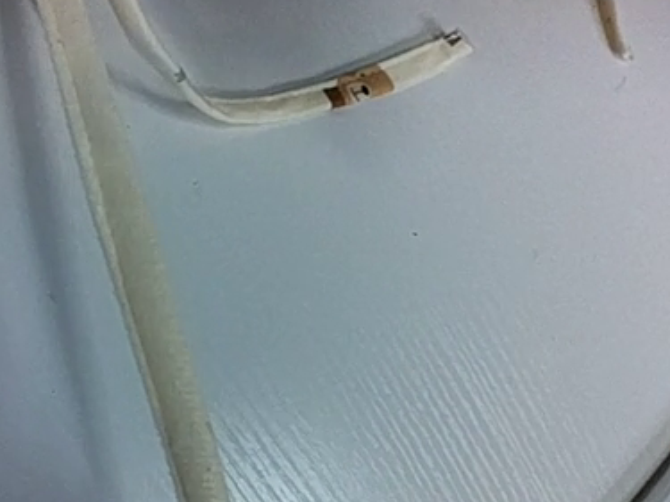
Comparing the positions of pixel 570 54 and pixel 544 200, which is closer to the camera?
pixel 544 200

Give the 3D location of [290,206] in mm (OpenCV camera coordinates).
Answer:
(-15, -15, 199)

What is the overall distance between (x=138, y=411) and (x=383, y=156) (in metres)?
0.121

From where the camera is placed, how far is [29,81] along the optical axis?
180 millimetres

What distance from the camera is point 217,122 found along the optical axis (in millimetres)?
198

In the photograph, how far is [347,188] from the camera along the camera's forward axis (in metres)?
0.208

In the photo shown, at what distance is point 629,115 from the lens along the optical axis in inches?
10.95

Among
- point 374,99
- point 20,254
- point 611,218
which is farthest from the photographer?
point 611,218

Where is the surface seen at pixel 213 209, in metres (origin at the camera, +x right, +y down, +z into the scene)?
(-0.038, -0.013, 0.189)

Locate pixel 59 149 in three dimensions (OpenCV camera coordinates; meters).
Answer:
(-0.086, -0.034, 0.177)

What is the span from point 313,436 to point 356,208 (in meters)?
0.077

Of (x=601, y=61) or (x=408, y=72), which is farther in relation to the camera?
(x=601, y=61)

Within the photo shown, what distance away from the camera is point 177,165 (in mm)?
189

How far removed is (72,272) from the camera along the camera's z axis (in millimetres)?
168

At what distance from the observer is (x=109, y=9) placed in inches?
7.73

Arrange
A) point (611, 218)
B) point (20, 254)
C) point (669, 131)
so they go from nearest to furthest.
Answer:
1. point (20, 254)
2. point (611, 218)
3. point (669, 131)

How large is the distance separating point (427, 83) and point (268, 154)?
0.076 metres

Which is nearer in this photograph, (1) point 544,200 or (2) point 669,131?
(1) point 544,200

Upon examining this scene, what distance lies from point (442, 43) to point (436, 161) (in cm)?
5.7

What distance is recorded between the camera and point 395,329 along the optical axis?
0.200 m

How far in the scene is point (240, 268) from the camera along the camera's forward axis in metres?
0.187

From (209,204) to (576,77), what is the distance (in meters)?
0.189
